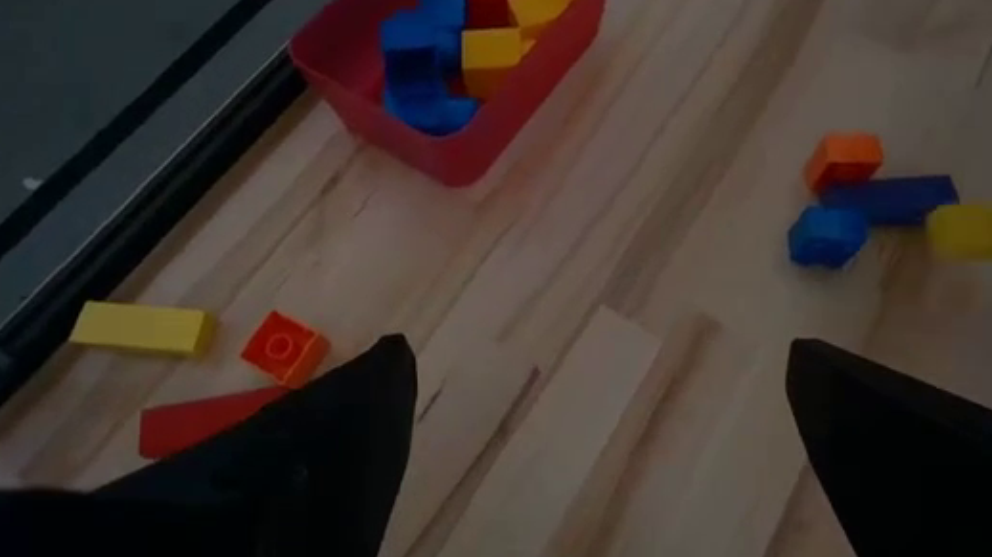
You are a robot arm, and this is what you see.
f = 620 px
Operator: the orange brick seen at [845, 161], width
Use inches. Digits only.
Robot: 1.2
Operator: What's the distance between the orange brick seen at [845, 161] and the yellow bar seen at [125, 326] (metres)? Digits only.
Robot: 0.417
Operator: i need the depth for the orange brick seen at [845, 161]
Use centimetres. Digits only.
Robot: 35.5
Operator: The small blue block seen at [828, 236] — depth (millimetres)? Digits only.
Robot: 336
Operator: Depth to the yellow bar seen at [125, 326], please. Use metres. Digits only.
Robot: 0.343
